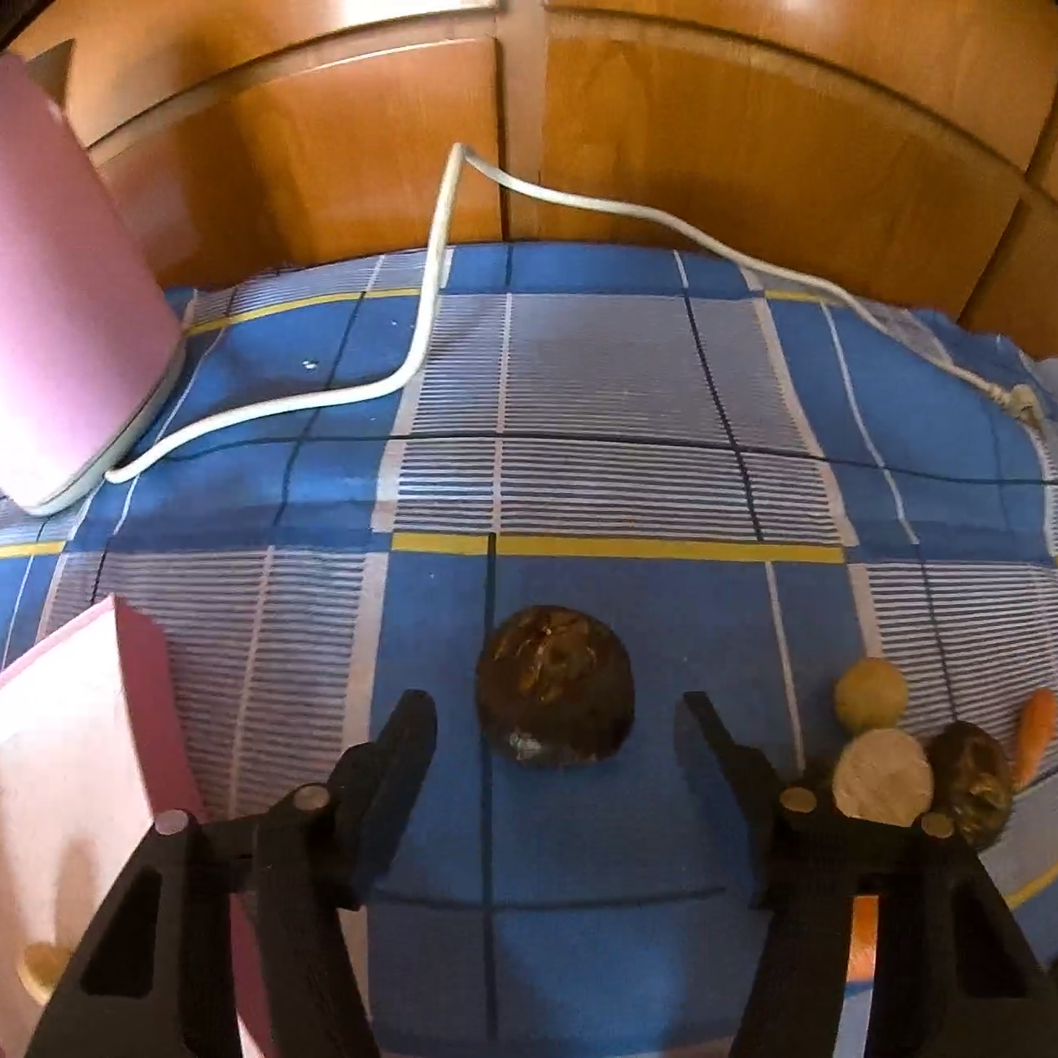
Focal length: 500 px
1. Is the round dark brown fruit at (x=554, y=681) wider than 0.02 metres in width? True or false?
True
2. To reach the round dark brown fruit at (x=554, y=681), which way would the yellowish fruit at (x=871, y=696) need to slide across the image, right or left?
Left
